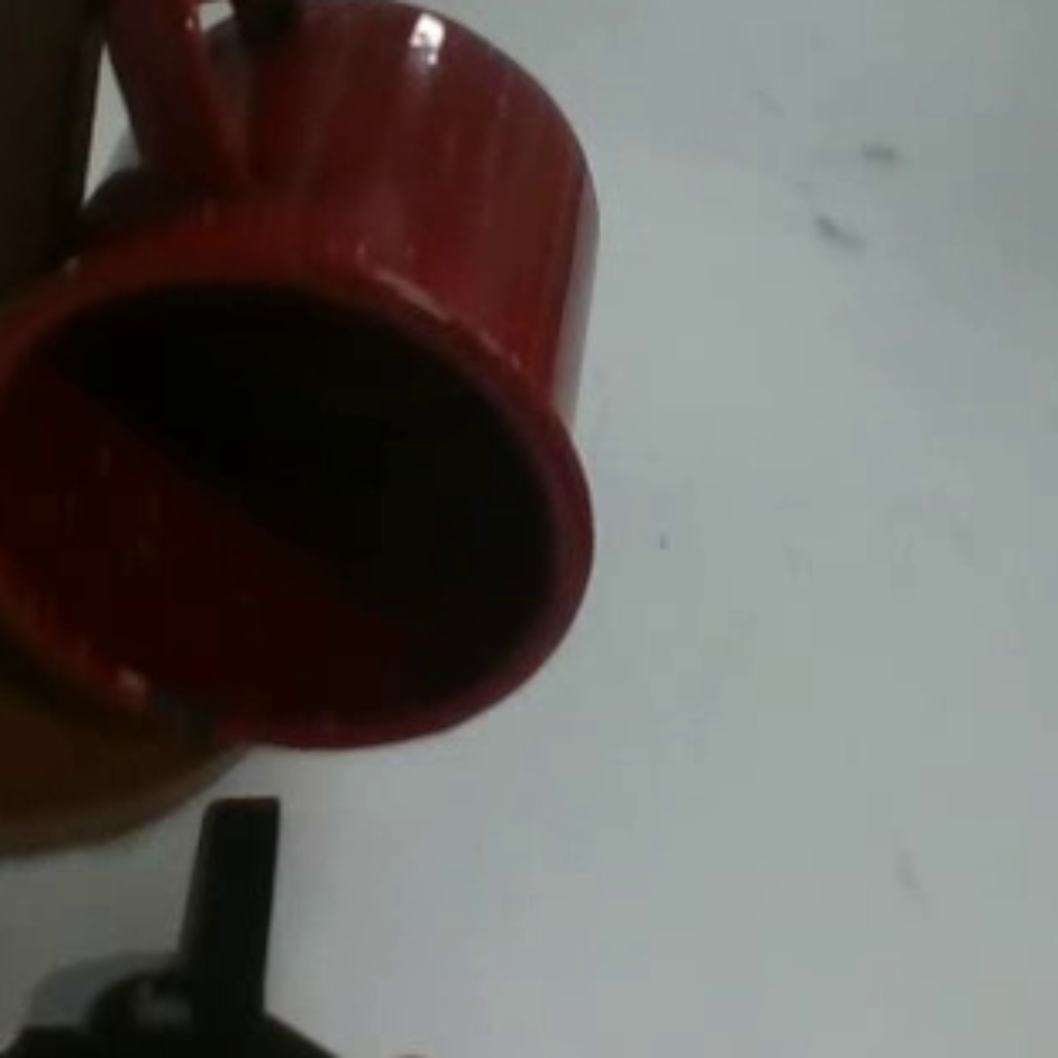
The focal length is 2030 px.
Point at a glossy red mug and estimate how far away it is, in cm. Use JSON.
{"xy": [318, 412], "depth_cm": 38.5}
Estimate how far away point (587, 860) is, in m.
0.394
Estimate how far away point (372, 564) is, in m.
0.360
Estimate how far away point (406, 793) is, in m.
0.395
